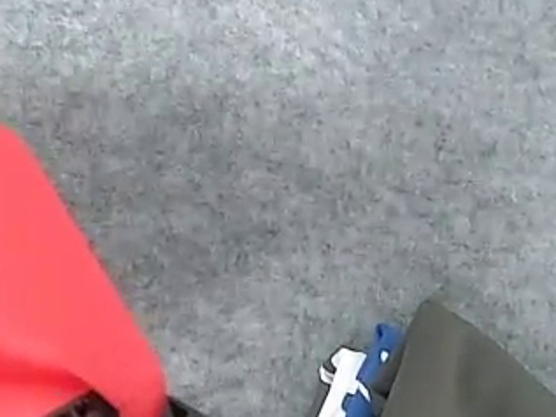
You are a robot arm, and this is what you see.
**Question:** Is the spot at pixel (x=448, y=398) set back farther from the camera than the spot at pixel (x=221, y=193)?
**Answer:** No

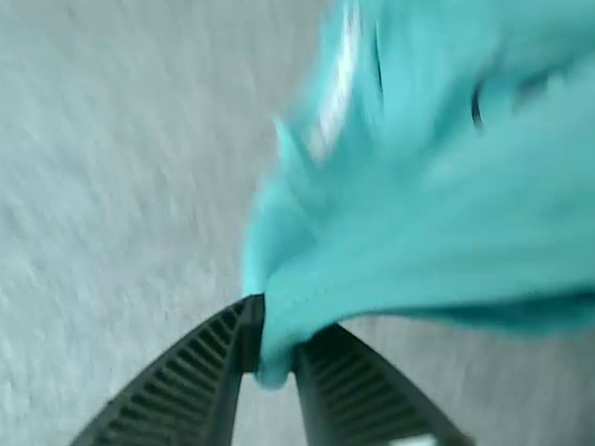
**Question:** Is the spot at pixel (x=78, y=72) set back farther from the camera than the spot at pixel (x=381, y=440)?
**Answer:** Yes

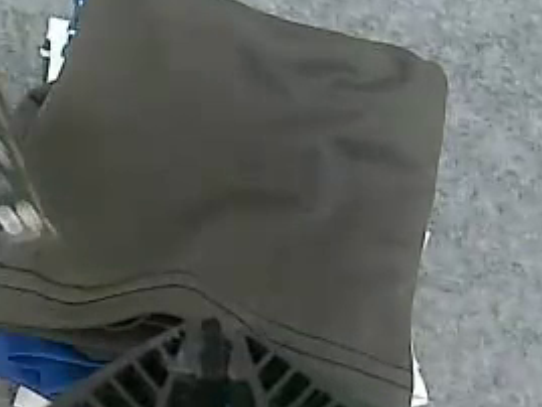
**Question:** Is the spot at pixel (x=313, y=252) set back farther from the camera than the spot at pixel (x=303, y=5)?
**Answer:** No

